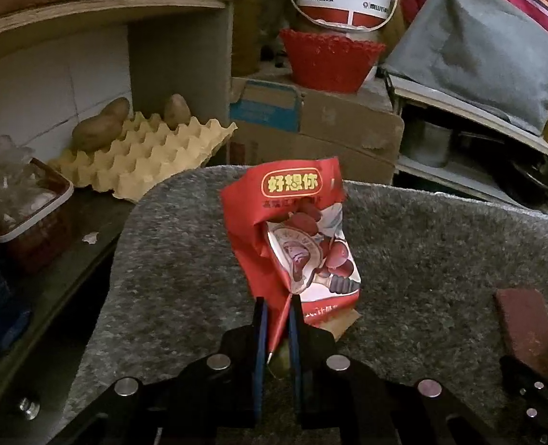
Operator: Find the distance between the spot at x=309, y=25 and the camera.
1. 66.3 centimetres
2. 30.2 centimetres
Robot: 1.
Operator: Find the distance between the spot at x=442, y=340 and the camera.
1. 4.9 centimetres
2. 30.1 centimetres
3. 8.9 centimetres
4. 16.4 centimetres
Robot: 4.
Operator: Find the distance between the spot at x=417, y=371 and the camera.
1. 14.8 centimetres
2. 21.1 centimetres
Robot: 1.
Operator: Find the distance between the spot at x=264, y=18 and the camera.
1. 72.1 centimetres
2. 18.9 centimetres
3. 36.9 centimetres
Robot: 1.
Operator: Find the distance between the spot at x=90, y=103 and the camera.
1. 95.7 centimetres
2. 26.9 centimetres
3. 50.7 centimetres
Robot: 3.
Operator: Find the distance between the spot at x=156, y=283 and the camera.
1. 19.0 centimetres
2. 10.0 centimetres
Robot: 1.
